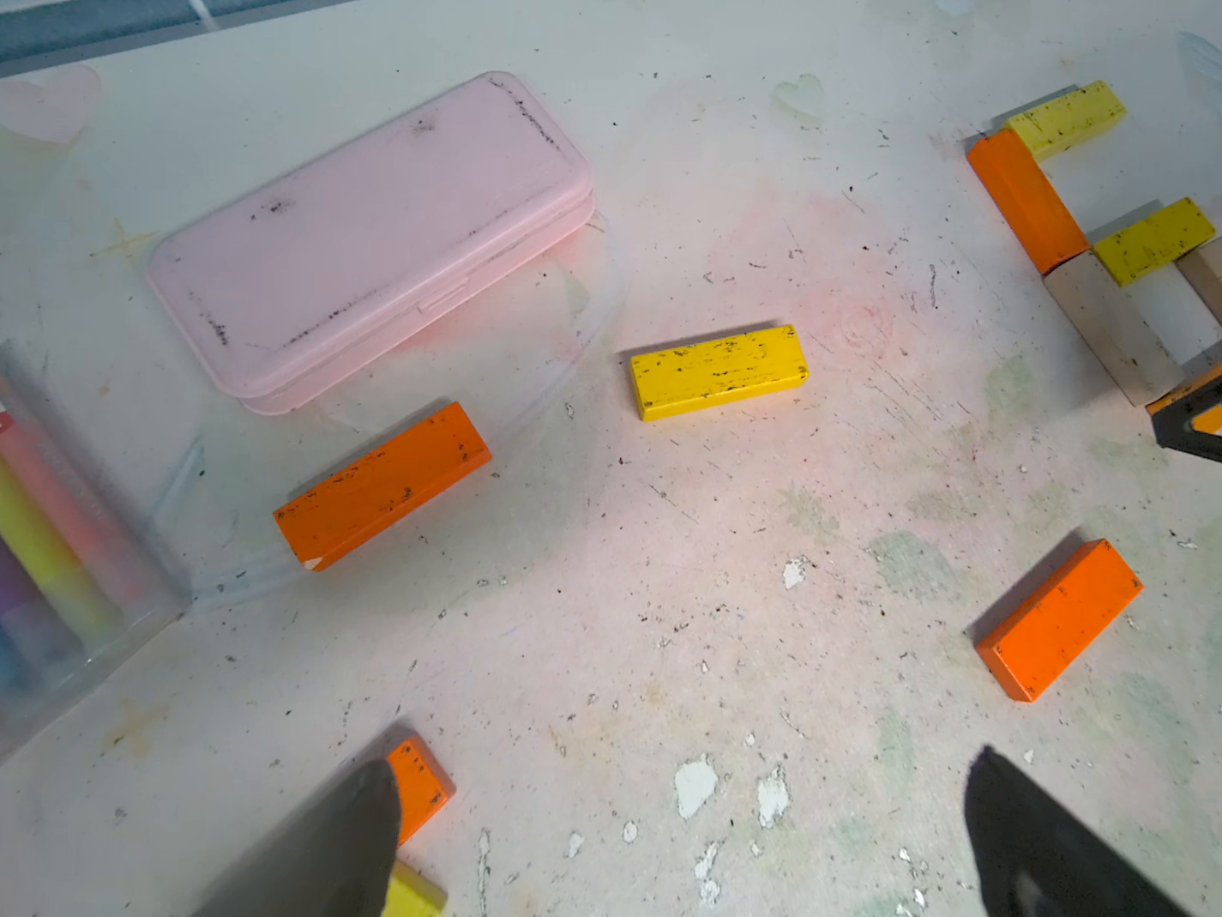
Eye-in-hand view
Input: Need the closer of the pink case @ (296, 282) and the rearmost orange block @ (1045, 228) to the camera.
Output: the pink case
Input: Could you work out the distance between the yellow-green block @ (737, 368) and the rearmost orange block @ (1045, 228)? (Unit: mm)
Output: 213 millimeters
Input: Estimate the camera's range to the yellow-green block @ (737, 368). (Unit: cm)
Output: 29.4 centimeters
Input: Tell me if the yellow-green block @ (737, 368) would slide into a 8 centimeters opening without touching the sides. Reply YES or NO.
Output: YES
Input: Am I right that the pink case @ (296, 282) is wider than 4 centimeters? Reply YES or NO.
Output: YES
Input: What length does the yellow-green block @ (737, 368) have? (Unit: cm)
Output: 8.8 centimeters
